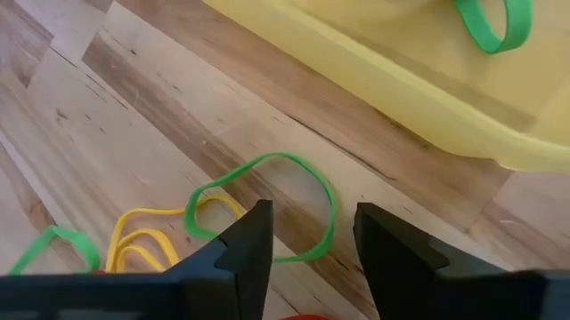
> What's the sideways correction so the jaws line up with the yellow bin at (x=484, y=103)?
4.9 cm to the right.
